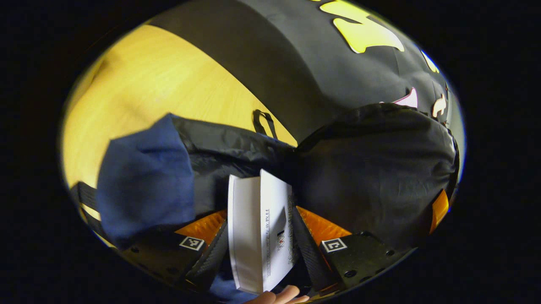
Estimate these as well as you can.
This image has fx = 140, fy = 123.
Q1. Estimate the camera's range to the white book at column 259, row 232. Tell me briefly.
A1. Looks like 9.2 centimeters.

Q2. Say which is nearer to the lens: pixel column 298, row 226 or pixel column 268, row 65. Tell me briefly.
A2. Should be pixel column 298, row 226.

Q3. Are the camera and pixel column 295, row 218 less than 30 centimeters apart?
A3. yes

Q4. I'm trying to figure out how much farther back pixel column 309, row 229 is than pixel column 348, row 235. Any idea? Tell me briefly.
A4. I'd say 2.7 centimeters.

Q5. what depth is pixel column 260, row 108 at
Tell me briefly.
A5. Close to 39.0 centimeters.

